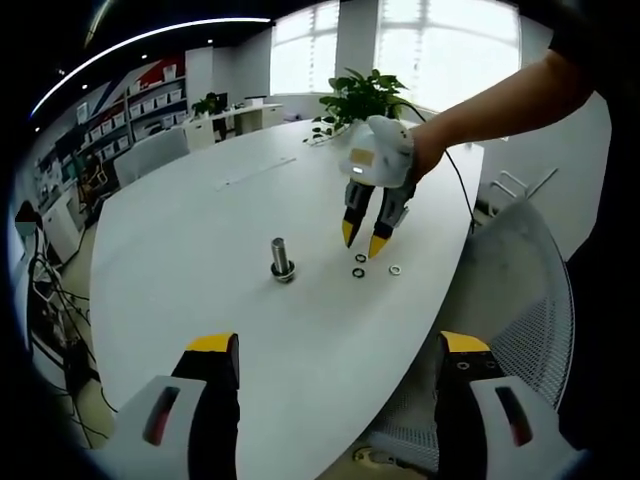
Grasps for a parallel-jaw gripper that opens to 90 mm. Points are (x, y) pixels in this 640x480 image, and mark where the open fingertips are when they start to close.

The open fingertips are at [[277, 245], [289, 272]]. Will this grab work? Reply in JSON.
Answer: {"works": true}

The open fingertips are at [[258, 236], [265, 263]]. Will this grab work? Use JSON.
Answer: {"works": false, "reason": "slips"}

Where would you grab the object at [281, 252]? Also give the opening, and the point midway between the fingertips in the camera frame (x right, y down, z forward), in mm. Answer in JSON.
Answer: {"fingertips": [[259, 259], [302, 260]], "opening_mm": 59, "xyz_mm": [-70, 21, 278]}

